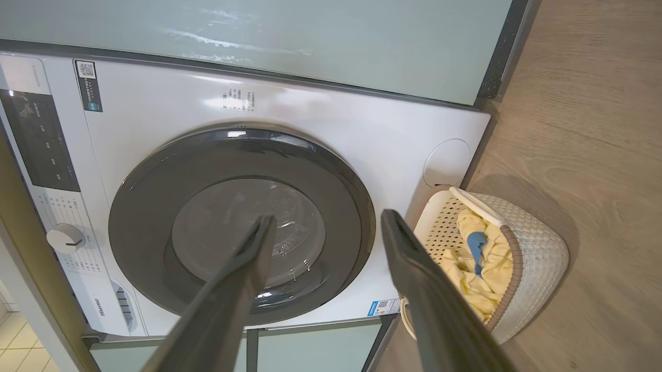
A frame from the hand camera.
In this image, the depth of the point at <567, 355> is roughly 382 mm.
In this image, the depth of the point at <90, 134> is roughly 365 mm.
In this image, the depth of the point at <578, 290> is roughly 378 mm.
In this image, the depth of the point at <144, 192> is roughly 394 mm.
